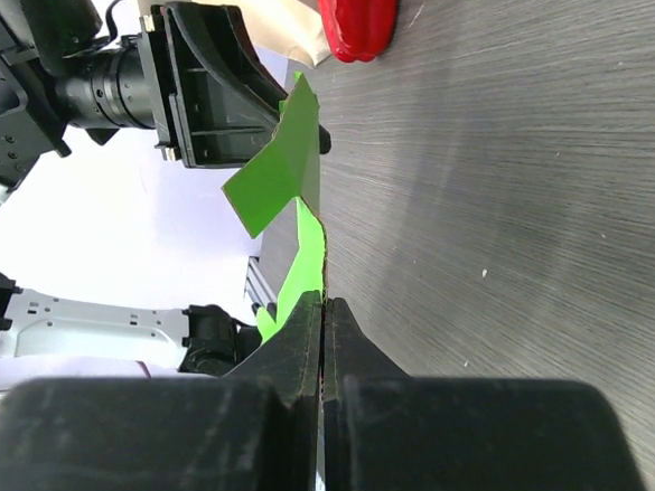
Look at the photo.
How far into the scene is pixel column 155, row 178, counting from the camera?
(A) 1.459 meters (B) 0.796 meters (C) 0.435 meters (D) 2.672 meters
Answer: B
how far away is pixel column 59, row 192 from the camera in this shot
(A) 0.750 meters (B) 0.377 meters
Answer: A
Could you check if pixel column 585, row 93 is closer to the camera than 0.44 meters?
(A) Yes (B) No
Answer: A
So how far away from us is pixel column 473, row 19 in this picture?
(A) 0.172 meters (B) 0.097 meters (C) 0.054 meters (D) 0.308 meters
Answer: D
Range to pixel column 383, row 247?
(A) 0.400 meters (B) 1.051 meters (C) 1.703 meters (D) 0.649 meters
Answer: A
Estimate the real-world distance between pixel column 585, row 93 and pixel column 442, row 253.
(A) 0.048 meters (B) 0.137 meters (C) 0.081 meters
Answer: B
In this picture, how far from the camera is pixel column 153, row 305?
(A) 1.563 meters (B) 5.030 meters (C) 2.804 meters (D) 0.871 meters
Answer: D
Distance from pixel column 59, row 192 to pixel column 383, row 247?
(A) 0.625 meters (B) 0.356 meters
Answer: A
